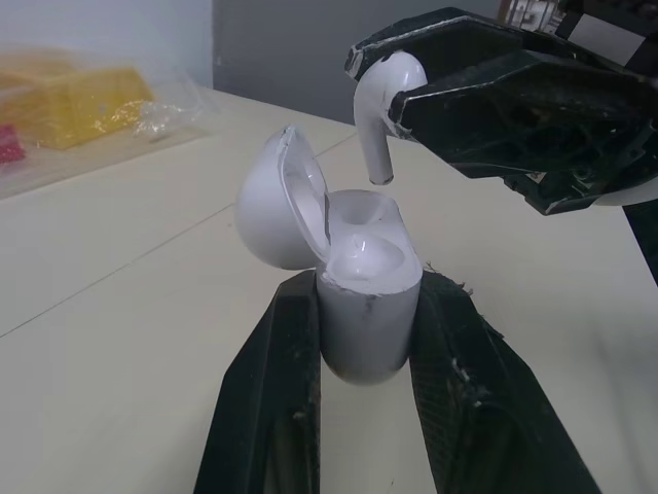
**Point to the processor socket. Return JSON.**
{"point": null}

**Estimate how far from the lens the white earbud case is. I need it in centimeters. Return JSON.**
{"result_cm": 7.2}

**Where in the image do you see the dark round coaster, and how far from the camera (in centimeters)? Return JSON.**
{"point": null, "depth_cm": null}

